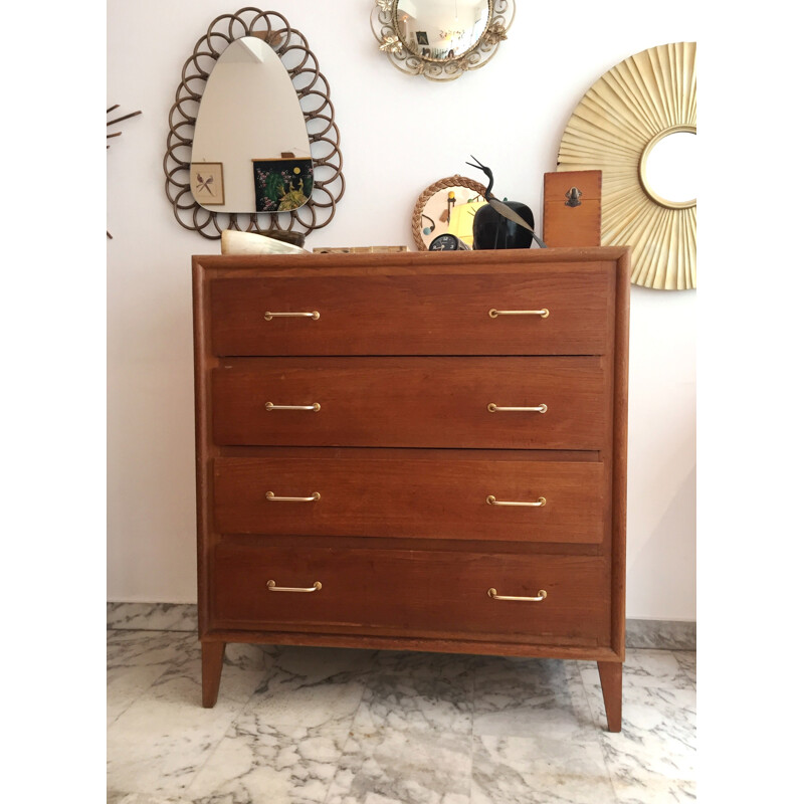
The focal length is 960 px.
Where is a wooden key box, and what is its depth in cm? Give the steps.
Location: (572, 208)
Endpoints: (567, 245), (577, 170)
Size in the image = √((577 − 567)² + (245 − 170)²) = 76 px
True size ≈ 16.2 cm
Distance = focal length × true size / size in the image = 960 × 16.2 / 76 = 204.6 cm
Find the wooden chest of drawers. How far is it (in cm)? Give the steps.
Location: (414, 452)
Endpoints: (197, 424), (623, 480)
Size in the image = √((623 − 197)² + (480 − 424)²) = 430 px
True size ≈ 85.1 cm
Distance = focal length × true size / size in the image = 960 × 85.1 / 430 = 190.0 cm
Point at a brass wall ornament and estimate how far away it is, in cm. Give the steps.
Location: (628, 155)
Endpoints: (632, 56), (652, 287)
Size in the image = √((652 − 632)² + (287 − 56)²) = 232 px
True size ≈ 54.2 cm
Distance = focal length × true size / size in the image = 960 × 54.2 / 232 = 224.3 cm
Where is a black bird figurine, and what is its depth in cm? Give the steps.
Location: (503, 220)
Endpoints: (466, 163), (521, 247)
Size in the image = √((521 − 466)² + (247 − 163)²) = 100 px
True size ≈ 21.2 cm
Distance = focal length × true size / size in the image = 960 × 21.2 / 100 = 203.5 cm
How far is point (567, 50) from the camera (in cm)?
227.1
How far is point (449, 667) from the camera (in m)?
2.184
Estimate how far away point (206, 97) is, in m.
2.364
